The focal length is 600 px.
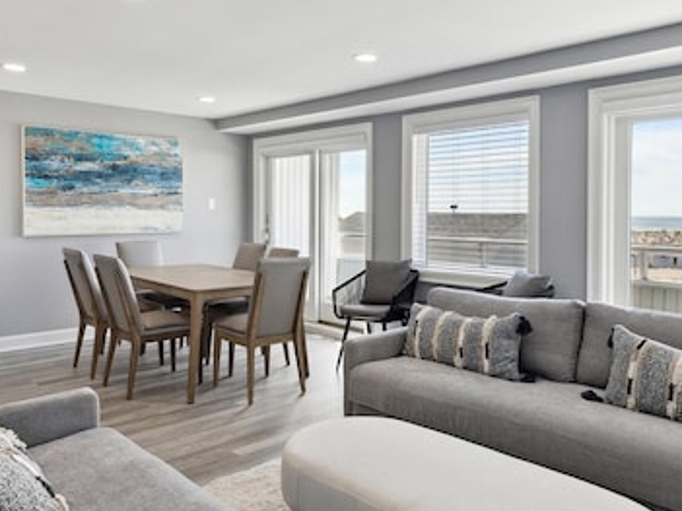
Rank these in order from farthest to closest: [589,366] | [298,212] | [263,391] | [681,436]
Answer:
[298,212] → [263,391] → [589,366] → [681,436]

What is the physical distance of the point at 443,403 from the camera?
273cm

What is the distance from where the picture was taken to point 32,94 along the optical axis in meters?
5.60

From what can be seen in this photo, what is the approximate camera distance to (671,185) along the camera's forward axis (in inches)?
144

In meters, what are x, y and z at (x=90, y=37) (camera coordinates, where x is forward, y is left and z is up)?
(3.71, 1.50, 1.32)

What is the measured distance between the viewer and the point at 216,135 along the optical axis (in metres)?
6.87

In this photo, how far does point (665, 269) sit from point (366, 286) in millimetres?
2310

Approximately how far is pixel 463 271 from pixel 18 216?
4003mm

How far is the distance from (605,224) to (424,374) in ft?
5.91

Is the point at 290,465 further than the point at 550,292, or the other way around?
the point at 550,292

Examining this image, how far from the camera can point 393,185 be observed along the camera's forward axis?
17.7 feet

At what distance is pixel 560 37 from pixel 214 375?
319 centimetres

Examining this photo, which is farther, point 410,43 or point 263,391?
point 263,391

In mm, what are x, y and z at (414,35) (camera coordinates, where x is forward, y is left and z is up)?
(3468, -444, 1303)

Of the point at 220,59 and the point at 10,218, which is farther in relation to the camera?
the point at 10,218

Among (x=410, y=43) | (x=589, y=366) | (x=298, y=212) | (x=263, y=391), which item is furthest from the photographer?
(x=298, y=212)

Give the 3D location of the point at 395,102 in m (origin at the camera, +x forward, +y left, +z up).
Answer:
(4.87, -0.46, 1.27)

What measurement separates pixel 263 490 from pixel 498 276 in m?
2.57

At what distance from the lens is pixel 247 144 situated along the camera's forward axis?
7.14m

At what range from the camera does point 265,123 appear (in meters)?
6.16

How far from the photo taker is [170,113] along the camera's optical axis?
647cm

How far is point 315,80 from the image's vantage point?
4732 mm

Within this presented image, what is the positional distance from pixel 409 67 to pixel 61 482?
337 centimetres
